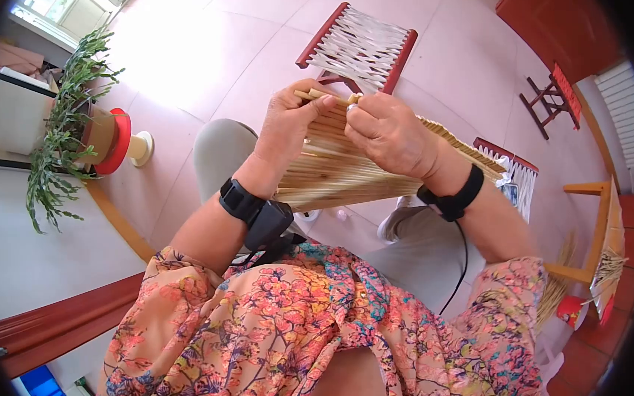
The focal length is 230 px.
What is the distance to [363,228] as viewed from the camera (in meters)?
0.823

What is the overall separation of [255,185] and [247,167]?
0.91 inches

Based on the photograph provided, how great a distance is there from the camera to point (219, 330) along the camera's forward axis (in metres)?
0.158

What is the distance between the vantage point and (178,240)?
0.251 meters

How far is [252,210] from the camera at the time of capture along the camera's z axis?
262 mm

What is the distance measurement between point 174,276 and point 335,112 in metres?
0.272

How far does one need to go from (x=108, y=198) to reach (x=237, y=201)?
1168 millimetres

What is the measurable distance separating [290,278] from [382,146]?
0.539 ft

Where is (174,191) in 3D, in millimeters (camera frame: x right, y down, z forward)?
(-633, -27, 872)

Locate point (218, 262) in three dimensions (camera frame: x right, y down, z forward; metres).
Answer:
(-0.126, 0.084, 0.267)

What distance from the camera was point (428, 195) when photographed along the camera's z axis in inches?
11.47

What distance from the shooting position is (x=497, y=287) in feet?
0.625

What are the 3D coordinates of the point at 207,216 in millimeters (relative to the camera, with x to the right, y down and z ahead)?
(-134, 23, 256)

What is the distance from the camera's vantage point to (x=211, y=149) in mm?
384

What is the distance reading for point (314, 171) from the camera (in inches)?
16.04

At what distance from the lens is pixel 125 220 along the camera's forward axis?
0.815 meters

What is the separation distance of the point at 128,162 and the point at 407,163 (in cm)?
118.8
